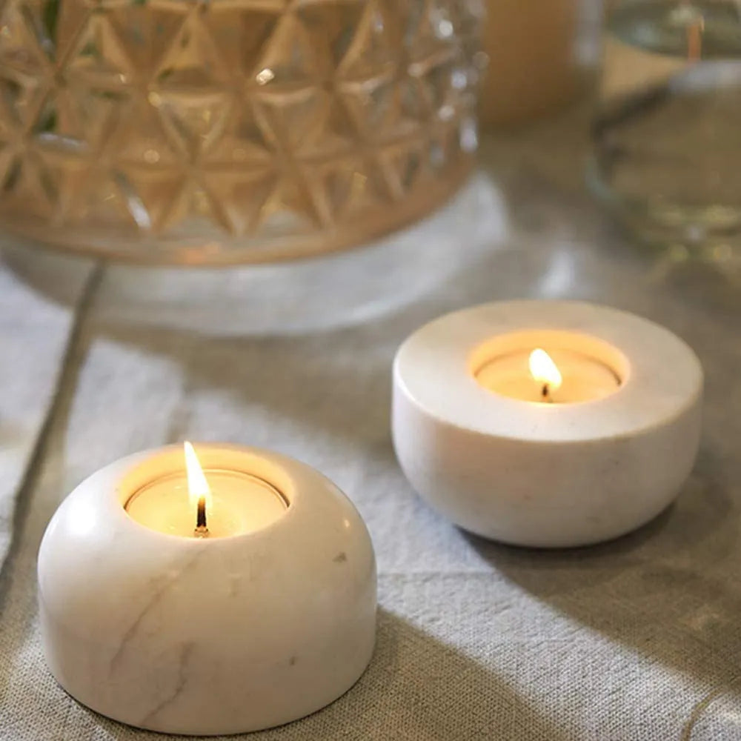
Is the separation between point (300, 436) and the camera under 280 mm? No.
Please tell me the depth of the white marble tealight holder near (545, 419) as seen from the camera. 516 mm.
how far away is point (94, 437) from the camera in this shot 595 mm.
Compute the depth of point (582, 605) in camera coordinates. 520 mm.
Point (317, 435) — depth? 600 mm.
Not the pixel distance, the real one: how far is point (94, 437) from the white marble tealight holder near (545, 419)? 154 mm.
